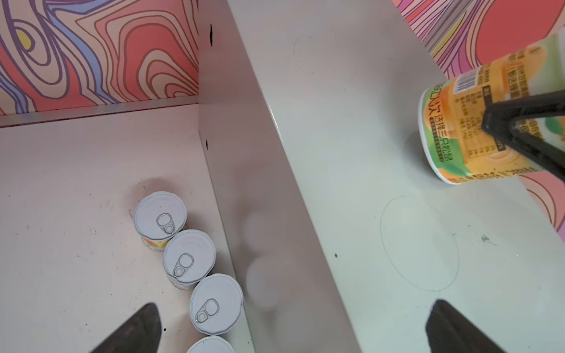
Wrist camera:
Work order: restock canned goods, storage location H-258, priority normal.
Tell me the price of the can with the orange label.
I can't tell its price from the photo.
Would you say the spot at column 216, row 26 is behind the point located at column 342, row 117, depth-wise, from the camera's view? Reply YES or NO.
YES
What depth would a depth sensor at the camera report for the can located at column 467, row 127 (centimetres)? Roughly is fine.
Roughly 17 centimeters.
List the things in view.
There are several cans, dark gripper parts, pale surfaces at two levels and a colourful swirl-patterned backdrop.
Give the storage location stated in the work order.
H-258
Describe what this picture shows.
A dark gripper holds a can with an orange and green label by a pale raised surface, while several cans with pull tabs stand in a row on a lower pale surface, with a swirly patterned backdrop behind.
